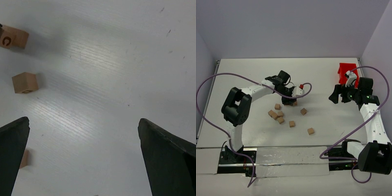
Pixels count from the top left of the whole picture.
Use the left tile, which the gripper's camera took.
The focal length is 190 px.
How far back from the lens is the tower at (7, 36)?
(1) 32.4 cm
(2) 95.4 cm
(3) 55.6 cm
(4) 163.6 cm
(1) 32.4 cm
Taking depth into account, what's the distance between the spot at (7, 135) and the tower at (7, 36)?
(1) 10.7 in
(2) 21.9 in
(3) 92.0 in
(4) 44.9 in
(1) 10.7 in
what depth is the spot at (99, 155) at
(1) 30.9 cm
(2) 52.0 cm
(1) 30.9 cm
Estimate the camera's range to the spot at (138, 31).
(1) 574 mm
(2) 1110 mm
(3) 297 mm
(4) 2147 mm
(3) 297 mm
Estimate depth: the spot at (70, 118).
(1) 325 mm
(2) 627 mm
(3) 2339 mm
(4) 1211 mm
(1) 325 mm
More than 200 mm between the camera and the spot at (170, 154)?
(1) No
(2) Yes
(1) No
